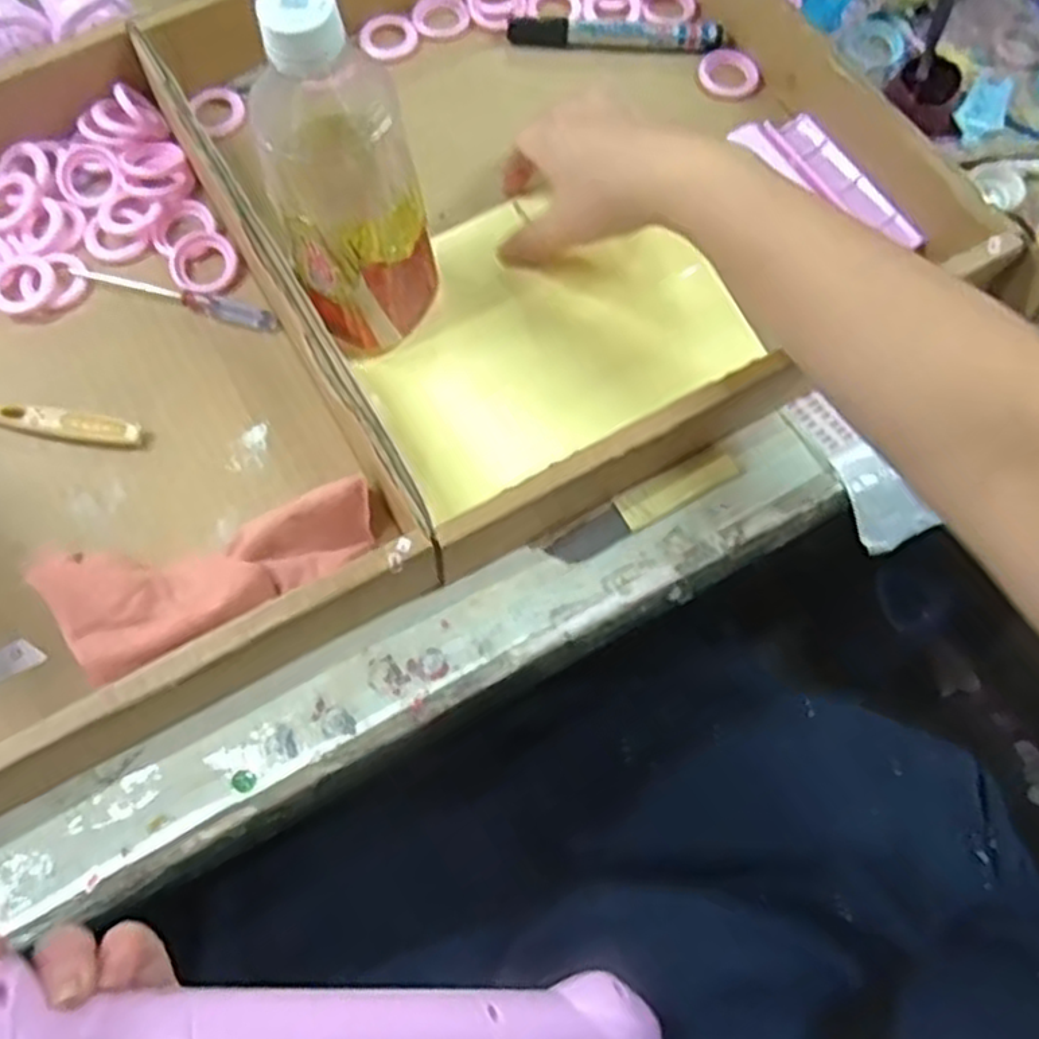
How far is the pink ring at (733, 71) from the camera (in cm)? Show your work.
Edges: (696, 74), (761, 74)
Physical size: about 4.1 cm
Apparent size = 761 - 696 = 65 px
Focal length: about 900 px
Distance = focal length * physical size / apparent size = 900 * 4.1 / 65 = 56.8 cm
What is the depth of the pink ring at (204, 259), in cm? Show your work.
Edges: (167, 263), (241, 263)
Physical size: about 4.2 cm
Apparent size = 241 - 167 = 74 px
Distance = focal length * physical size / apparent size = 900 * 4.2 / 74 = 51.1 cm
